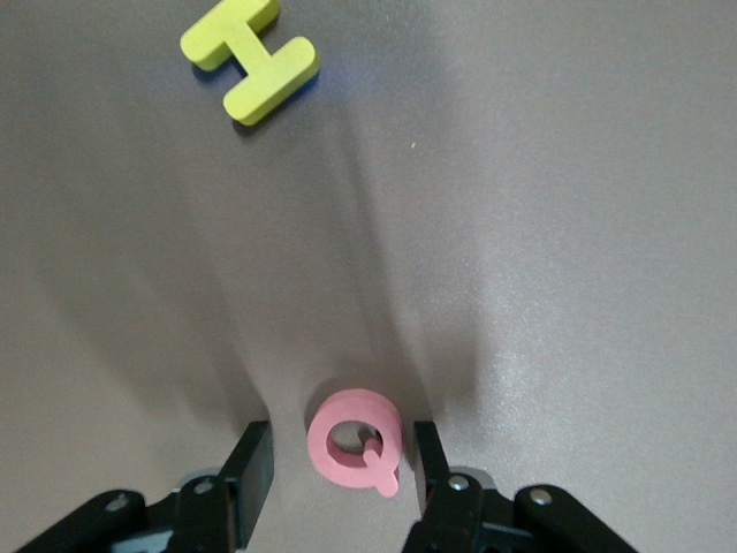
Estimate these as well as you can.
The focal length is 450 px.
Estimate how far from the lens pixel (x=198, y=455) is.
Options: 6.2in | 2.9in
6.2in
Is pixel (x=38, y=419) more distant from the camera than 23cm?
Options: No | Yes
No
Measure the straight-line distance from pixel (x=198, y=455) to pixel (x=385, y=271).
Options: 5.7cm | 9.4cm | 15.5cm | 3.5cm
9.4cm
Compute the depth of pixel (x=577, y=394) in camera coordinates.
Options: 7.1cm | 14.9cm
14.9cm
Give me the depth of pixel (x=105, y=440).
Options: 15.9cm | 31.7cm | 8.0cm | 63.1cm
15.9cm
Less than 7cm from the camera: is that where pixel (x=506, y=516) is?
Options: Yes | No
No
